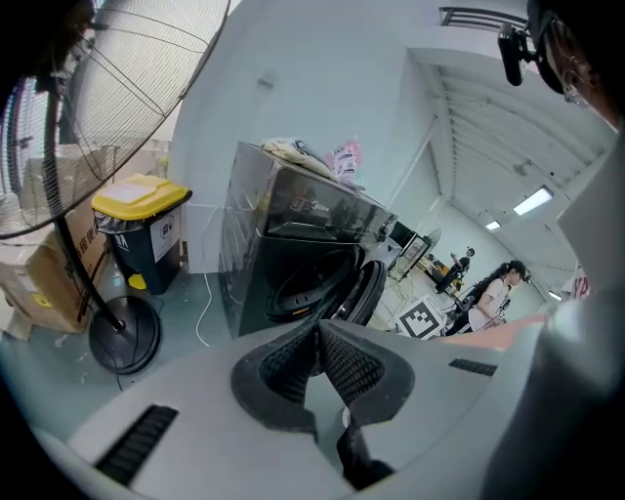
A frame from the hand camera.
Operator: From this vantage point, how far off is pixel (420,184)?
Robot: About 255.9 cm
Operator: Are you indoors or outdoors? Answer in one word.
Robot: Indoors
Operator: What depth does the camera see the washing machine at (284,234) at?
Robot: About 30.2 cm
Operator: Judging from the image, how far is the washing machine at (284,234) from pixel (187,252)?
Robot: About 78.7 cm
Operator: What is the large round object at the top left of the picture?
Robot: It is a fan with a wire guard, standing on a pole with a round base.
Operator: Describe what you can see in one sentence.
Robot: A dark front-loading washing machine with its round door open stands against a white wall, with a yellow-lidded bin and a fan to its left and people in a large room to its right.
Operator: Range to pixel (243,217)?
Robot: About 35.8 cm
